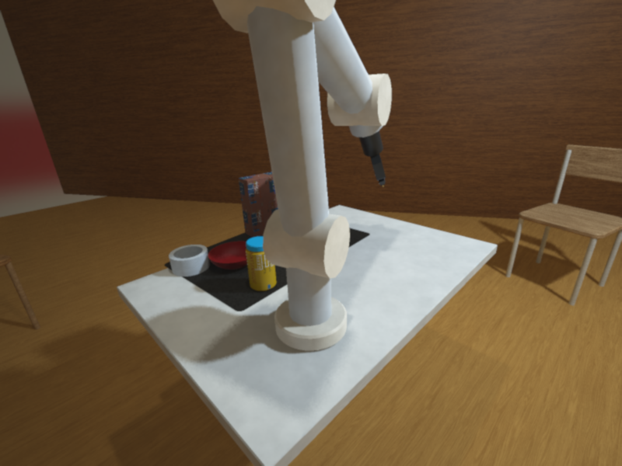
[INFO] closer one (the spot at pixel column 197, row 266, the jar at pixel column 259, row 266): The jar at pixel column 259, row 266
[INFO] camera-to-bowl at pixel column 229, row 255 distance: 92.4 cm
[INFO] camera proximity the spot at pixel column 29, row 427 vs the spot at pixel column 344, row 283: The spot at pixel column 344, row 283
